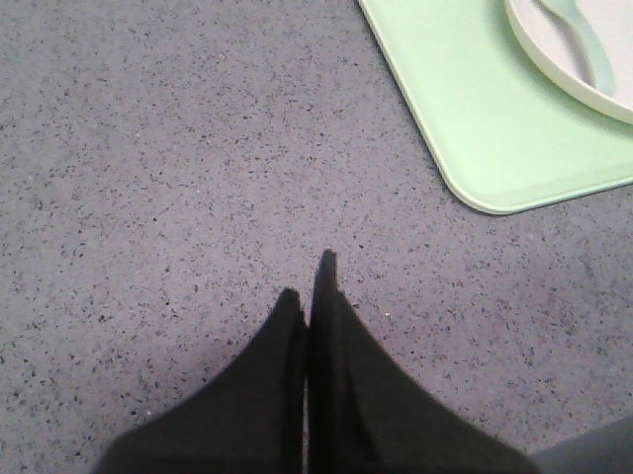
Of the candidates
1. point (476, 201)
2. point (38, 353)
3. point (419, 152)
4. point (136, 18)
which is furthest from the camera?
point (136, 18)

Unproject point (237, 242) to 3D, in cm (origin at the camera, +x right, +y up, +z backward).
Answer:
(-4.7, -1.6, -28.9)

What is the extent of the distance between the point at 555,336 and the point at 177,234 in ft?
0.747

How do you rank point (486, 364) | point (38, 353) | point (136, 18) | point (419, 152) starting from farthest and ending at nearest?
point (136, 18)
point (419, 152)
point (486, 364)
point (38, 353)

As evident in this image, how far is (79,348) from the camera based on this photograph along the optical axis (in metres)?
0.252

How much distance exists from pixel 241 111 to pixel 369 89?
9.5cm

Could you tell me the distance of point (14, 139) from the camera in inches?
12.01

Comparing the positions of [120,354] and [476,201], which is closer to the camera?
[120,354]

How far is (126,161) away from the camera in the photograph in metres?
0.306

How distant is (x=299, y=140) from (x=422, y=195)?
0.090 m

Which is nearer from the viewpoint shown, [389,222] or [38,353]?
[38,353]

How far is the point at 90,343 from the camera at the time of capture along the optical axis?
253 millimetres

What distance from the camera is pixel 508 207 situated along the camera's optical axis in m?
0.308

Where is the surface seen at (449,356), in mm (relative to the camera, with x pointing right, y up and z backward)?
(73, -79, -271)

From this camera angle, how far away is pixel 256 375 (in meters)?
0.079

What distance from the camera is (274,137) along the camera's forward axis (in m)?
0.328

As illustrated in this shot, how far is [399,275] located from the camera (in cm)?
29.0

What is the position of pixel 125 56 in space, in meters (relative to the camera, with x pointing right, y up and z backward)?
(-0.136, 0.112, -0.346)

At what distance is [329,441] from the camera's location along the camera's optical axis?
0.074m

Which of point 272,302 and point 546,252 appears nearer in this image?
point 272,302

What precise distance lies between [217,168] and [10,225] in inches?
4.75

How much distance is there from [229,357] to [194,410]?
0.197 meters

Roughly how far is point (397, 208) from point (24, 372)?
224 mm
